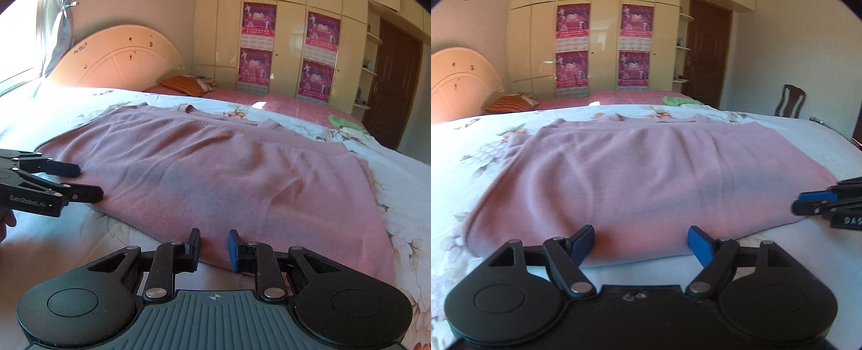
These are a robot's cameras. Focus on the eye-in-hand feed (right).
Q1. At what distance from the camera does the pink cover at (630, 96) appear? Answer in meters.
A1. 1.682 m

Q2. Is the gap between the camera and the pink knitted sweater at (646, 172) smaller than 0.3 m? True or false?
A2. True

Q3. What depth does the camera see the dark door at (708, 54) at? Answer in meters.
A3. 2.715 m

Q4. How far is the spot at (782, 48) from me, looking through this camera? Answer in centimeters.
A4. 174.1 cm

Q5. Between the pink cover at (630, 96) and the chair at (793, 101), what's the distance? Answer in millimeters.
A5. 2081 mm

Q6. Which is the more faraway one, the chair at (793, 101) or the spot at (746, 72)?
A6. The spot at (746, 72)

